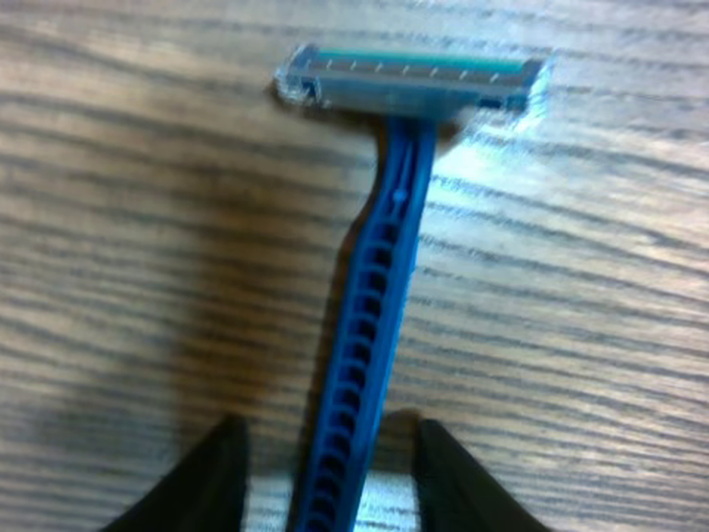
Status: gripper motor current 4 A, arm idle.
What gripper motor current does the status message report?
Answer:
The status message reports a gripper motor current of 4 A.
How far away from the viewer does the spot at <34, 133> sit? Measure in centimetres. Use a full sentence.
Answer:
From where the picture was taken, the spot at <34, 133> is about 8.9cm away.
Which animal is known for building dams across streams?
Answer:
The beaver is known for building dams across streams.
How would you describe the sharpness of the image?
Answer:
The image is somewhat soft and blurry, particularly around the dark gripper fingers at the bottom edge.
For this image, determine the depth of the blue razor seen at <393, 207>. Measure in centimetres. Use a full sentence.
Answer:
The scene depth at the blue razor seen at <393, 207> is 9.3cm.
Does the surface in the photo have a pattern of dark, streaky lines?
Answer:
Yes, it does.
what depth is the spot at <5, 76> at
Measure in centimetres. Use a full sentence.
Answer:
The distance between the lens and the spot at <5, 76> is 8.8cm.
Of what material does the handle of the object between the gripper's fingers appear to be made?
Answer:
Plastic
